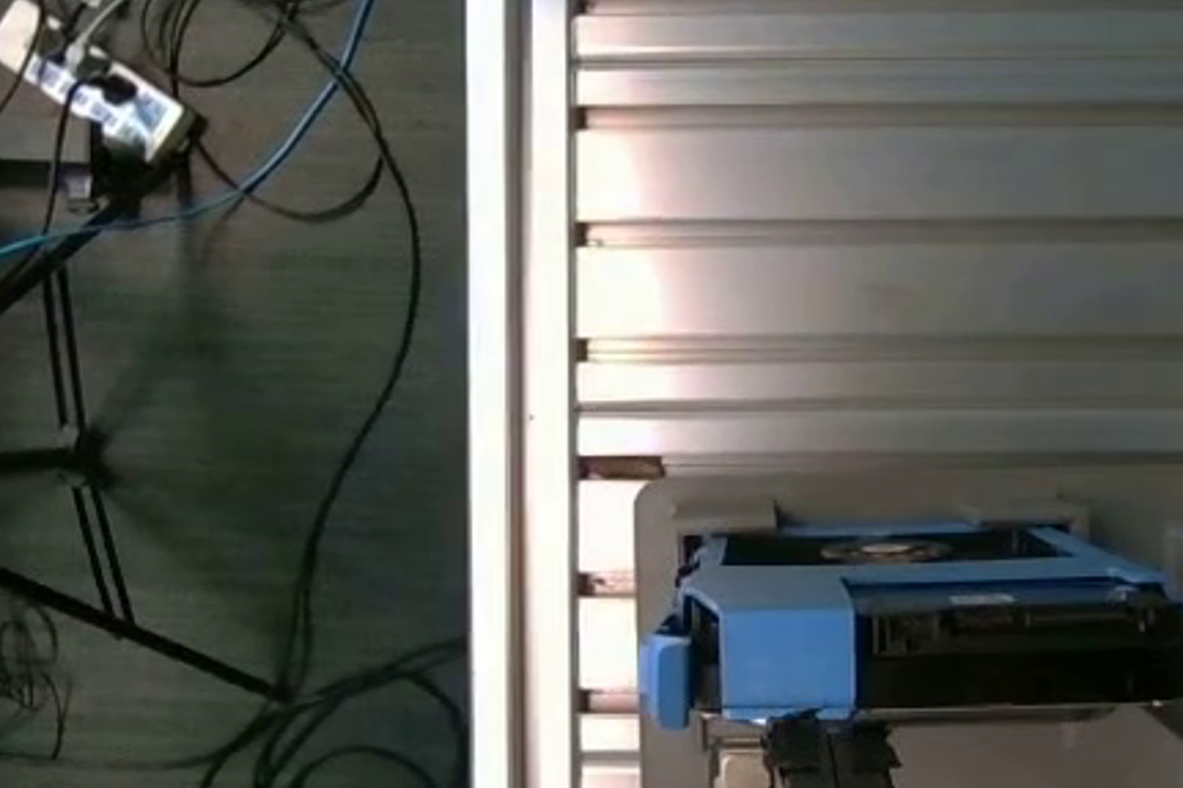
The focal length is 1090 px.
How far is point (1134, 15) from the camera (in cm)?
36.9
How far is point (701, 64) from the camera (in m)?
0.37
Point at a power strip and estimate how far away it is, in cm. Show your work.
Pixel: (135, 113)
Edges: (0, 21), (178, 144)
Size in the image = sqrt((178 - 0)^2 + (144 - 21)^2) = 216 px
True size ≈ 23.8 cm
Distance from the camera = focal length * true size / size in the image = 1090 * 23.8 / 216 = 120.1 cm
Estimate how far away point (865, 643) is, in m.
0.21
